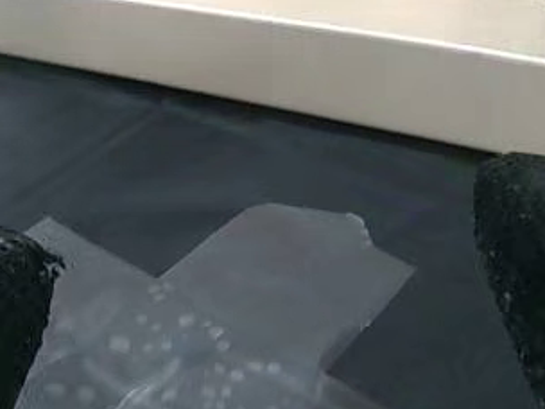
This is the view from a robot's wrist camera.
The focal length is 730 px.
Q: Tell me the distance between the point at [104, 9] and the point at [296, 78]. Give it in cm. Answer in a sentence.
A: A string stretched from the point at [104, 9] to the point at [296, 78] would measure 9.2 centimeters.
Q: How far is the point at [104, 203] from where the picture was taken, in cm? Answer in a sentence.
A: The point at [104, 203] sits 23.6 centimeters from the camera.
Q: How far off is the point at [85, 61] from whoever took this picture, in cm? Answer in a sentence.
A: The camera sees the point at [85, 61] at a depth of 31.2 centimeters.
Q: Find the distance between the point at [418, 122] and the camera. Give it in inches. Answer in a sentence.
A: From the lens, the point at [418, 122] is about 9.8 inches away.
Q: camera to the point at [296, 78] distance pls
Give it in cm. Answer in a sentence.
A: The point at [296, 78] is at a depth of 26.0 centimeters.
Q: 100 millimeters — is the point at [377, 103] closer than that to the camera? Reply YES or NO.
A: NO
